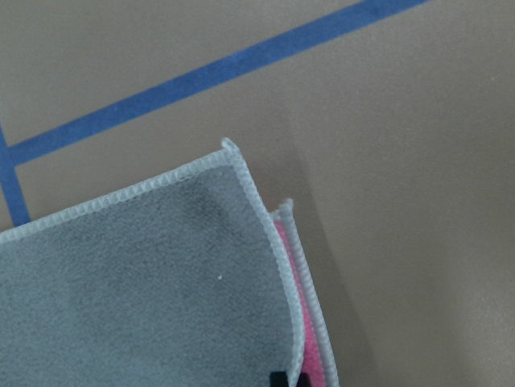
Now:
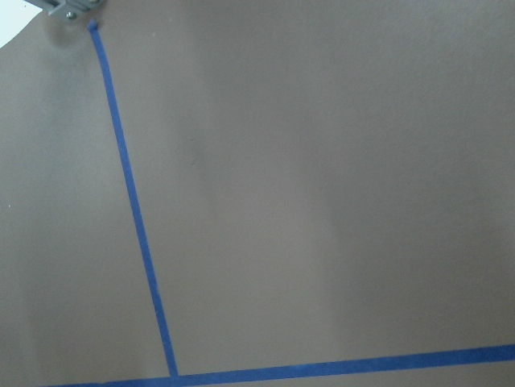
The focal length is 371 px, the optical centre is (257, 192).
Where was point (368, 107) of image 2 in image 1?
out of view
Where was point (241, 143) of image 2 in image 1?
out of view
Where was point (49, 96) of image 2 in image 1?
out of view
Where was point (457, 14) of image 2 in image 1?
out of view
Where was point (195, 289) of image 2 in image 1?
out of view
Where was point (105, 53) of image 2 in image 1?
out of view
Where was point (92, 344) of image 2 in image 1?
out of view
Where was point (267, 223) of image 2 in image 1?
out of view
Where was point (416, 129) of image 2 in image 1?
out of view
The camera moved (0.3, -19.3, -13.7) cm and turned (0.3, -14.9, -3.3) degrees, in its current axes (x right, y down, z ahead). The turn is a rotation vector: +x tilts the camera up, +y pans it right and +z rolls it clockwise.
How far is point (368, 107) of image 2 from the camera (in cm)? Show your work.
Match in image 1: out of view, so can't triangulate
Depth ≈ 26.9 cm
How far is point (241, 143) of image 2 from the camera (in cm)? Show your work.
Match in image 1: out of view, so can't triangulate
Depth ≈ 31.2 cm
